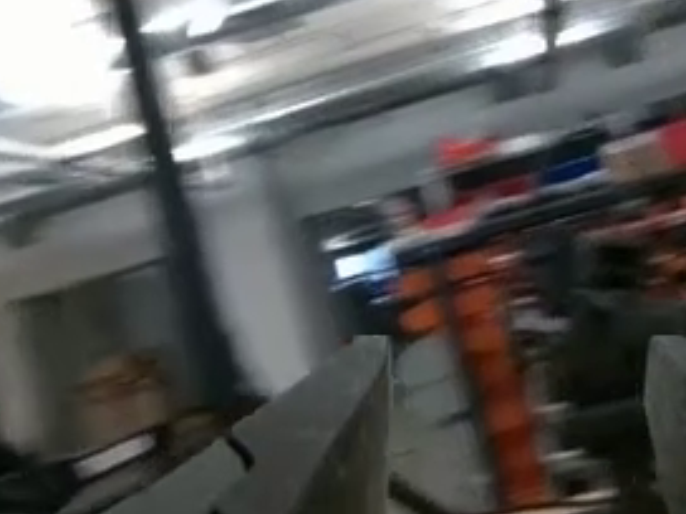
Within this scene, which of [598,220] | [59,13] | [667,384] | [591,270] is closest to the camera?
[667,384]

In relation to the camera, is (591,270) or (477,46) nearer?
(591,270)

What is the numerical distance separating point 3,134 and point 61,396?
1.532 m

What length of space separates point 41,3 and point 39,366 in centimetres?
221.3

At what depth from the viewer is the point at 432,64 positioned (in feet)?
15.190

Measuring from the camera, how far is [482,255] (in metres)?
2.715

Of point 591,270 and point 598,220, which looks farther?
point 598,220

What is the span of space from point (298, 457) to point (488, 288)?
269.5 centimetres

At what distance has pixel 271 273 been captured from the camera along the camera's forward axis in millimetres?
5055

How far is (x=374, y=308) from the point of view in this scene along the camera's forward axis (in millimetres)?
4921

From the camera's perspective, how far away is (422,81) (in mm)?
4788

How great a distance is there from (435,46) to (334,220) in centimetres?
119.9

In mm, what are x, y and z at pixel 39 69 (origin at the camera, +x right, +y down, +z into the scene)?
(-1476, -927, 4173)

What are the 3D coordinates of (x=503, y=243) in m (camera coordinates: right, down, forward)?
(0.490, -0.042, 2.442)

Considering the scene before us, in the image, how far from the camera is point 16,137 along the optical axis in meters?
4.765

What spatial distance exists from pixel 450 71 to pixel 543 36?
56.7cm

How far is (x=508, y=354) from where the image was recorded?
8.784ft

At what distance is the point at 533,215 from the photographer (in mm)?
2379

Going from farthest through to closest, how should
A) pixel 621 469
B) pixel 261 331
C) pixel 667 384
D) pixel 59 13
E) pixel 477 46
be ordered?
pixel 261 331 > pixel 477 46 > pixel 59 13 > pixel 621 469 > pixel 667 384

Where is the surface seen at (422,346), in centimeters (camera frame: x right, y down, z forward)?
(28.4, 31.0, 284.4)

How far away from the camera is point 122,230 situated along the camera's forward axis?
506.2 cm

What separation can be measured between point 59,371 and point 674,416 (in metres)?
5.187

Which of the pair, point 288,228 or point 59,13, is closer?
point 59,13
